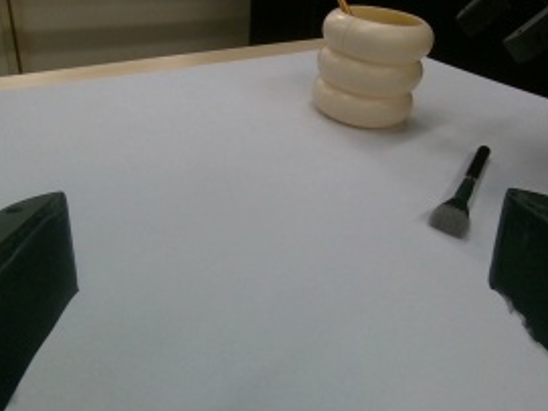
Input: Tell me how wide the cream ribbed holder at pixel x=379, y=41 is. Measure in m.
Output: 0.097 m, roughly.
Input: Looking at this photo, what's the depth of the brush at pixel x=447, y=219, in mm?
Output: Estimated at 295 mm.
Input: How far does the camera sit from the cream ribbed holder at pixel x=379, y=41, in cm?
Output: 37.8 cm from the camera.
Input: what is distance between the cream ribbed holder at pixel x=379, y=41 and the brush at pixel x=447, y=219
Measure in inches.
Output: About 6.7 in.
